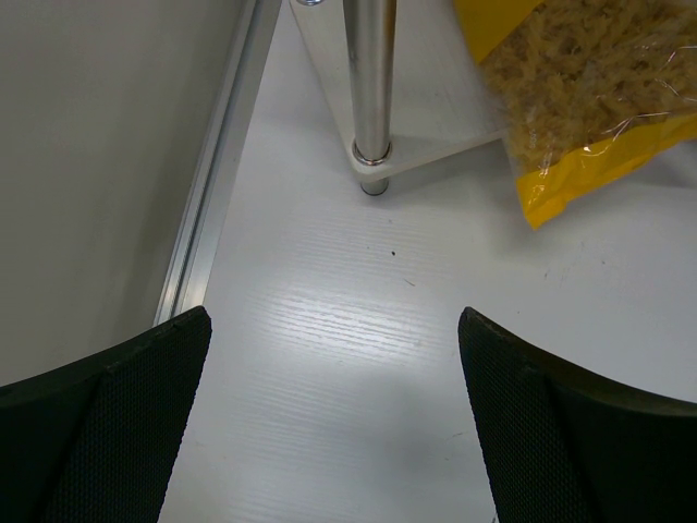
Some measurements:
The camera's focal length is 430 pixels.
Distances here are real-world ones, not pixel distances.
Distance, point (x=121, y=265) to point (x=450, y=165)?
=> Approximately 0.316m
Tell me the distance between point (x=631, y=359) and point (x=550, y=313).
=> Approximately 0.071m
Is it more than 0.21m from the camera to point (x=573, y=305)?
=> Yes
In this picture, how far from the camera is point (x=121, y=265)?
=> Approximately 0.394m
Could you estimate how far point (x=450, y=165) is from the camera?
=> Approximately 0.386m
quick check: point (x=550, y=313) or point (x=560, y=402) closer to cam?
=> Point (x=560, y=402)
